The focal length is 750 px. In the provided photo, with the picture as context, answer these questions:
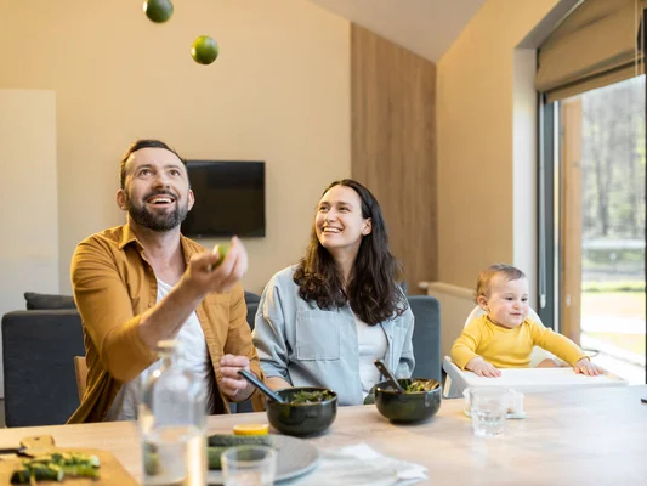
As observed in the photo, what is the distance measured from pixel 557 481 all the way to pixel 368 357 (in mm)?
1079

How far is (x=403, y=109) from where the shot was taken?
6.44m

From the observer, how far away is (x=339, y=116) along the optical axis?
252 inches

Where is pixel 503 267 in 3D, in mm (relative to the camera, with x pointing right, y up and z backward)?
(654, -91, -2730)

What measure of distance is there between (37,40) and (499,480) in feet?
18.8

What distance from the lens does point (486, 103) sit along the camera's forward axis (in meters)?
5.30

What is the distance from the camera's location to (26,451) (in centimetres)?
131

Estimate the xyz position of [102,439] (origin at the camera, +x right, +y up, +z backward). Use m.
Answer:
(-0.43, -0.38, -1.46)

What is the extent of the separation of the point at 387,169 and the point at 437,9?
1466 millimetres

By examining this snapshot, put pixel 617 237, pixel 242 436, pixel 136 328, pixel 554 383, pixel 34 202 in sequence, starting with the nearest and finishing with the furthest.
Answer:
pixel 242 436 → pixel 136 328 → pixel 554 383 → pixel 617 237 → pixel 34 202

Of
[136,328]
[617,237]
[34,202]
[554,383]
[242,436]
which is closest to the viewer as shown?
[242,436]

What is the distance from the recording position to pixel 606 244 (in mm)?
4341

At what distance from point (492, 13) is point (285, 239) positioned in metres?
2.46

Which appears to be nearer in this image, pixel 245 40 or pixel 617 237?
pixel 617 237

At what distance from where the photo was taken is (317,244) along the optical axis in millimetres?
2387

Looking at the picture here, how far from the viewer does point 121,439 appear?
1448mm

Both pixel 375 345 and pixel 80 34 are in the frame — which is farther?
pixel 80 34

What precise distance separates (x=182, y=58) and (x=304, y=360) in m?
4.48

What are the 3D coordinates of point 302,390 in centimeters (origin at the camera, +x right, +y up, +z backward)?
(-4, -31, -161)

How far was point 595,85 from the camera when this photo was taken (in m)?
4.28

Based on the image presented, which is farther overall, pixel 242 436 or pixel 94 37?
pixel 94 37

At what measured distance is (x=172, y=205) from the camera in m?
2.03

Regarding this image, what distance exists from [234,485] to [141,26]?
5595 mm
